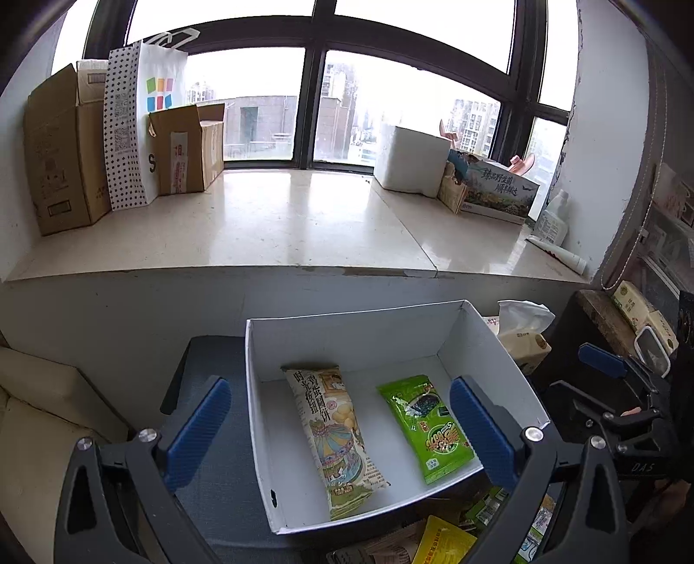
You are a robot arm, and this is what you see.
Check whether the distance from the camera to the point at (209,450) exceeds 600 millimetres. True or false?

false

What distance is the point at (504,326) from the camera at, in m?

0.346 metres

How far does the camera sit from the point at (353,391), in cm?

34.1 centimetres

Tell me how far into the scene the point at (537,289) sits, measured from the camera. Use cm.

44.8 centimetres

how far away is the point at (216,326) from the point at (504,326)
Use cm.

43.4 centimetres

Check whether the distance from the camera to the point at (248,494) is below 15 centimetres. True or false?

false

